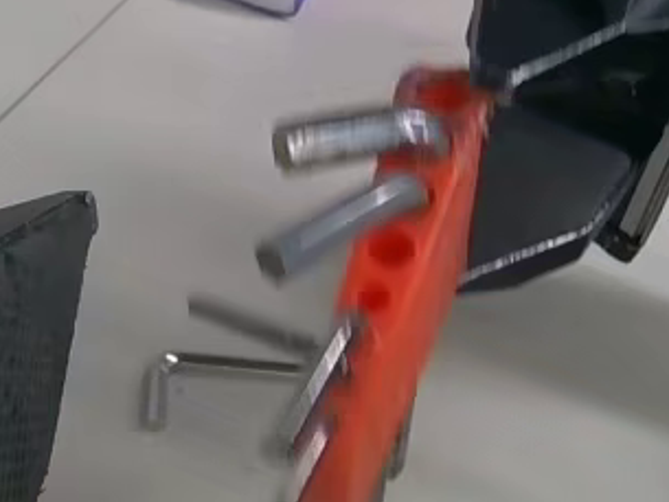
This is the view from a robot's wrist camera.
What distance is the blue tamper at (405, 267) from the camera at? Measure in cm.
The camera can't see the blue tamper from here.
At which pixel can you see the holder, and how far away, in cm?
(389, 329), 8.9 cm
